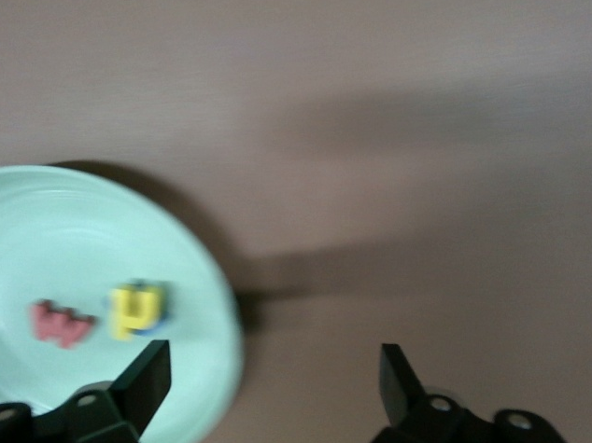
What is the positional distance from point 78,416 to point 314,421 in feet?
0.619

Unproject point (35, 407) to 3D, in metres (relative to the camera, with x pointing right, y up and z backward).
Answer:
(-0.171, -0.122, -0.236)

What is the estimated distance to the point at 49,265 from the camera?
0.216m

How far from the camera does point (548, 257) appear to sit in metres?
0.217

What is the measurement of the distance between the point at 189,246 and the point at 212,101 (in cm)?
8.0

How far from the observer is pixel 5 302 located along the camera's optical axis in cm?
22.3

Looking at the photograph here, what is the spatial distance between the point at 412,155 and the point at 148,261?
16.3 cm

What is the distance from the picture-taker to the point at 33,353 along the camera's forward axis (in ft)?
0.761

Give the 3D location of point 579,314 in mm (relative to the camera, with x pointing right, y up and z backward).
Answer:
(181, -60, -227)

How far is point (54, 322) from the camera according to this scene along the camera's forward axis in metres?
0.221

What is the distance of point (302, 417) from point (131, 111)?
0.224 metres

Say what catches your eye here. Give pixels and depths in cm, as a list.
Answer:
- pale mint-green plate [198,278]: 20.8 cm

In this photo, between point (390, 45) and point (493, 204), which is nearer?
point (390, 45)

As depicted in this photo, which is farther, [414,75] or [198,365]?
[198,365]

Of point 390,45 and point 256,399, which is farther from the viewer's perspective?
point 256,399

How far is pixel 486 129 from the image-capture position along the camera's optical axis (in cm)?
19.8

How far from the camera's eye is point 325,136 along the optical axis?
200 mm

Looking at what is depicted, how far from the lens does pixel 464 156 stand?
7.96 inches
